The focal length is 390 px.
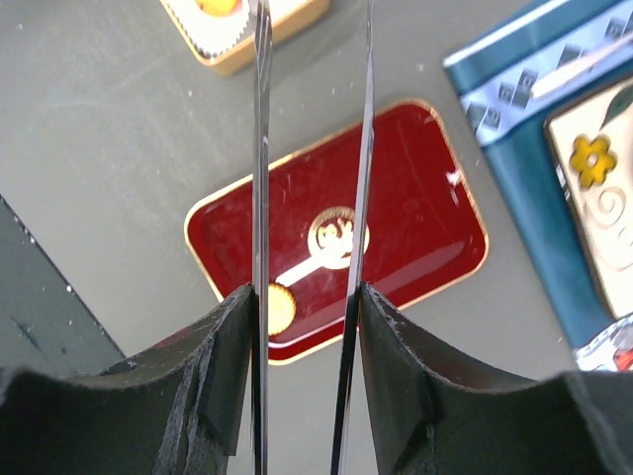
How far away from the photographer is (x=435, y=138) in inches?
13.17

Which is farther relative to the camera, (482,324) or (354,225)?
(482,324)

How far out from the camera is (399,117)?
0.333 m

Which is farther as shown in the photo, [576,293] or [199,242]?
[576,293]

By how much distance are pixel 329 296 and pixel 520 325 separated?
19.8cm

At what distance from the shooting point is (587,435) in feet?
0.105

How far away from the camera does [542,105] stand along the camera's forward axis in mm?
340

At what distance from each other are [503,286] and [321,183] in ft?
0.677

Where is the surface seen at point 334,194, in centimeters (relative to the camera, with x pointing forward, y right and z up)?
(34.9, 1.6, 4.2)

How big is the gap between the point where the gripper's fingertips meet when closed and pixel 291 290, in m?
0.220

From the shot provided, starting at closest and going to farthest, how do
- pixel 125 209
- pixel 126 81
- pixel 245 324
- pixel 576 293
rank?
pixel 245 324 → pixel 126 81 → pixel 125 209 → pixel 576 293

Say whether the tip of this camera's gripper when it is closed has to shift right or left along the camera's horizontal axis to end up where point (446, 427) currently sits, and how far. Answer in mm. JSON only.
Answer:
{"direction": "right", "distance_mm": 22}

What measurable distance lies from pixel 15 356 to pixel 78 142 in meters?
0.215

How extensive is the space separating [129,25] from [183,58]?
5.0 centimetres

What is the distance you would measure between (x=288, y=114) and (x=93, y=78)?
6.53 inches

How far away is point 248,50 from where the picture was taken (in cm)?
30.7

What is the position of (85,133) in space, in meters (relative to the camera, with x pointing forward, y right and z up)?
(0.331, -0.199, 0.093)

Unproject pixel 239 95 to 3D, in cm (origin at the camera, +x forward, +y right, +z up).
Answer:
(33.1, -6.6, 12.4)

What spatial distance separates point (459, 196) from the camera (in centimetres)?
34.9

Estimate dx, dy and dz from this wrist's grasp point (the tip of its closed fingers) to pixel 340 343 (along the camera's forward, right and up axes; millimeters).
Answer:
(236, 28, -82)

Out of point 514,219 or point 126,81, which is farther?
point 514,219

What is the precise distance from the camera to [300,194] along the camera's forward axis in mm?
348

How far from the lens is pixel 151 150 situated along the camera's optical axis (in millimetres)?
337

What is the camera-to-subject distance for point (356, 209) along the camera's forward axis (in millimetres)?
349

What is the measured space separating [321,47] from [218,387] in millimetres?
310

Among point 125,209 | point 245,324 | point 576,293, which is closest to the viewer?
point 245,324

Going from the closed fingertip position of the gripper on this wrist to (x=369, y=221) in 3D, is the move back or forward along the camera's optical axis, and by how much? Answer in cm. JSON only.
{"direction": "forward", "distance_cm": 20.6}
